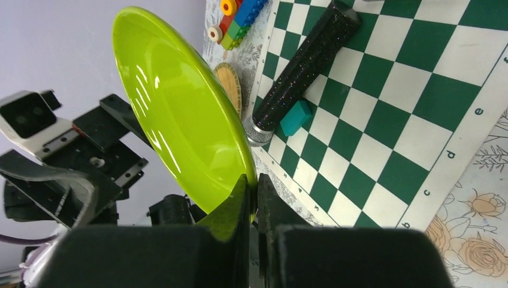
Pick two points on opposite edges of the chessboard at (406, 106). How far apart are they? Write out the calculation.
True size ~ 16.7 cm
Opposite edges: (333, 61), (476, 150)
Apparent size = sqrt((476 - 333)**2 + (150 - 61)**2) = 168 px
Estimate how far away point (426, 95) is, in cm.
21.9
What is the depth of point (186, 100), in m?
0.174
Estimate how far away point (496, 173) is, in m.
0.182
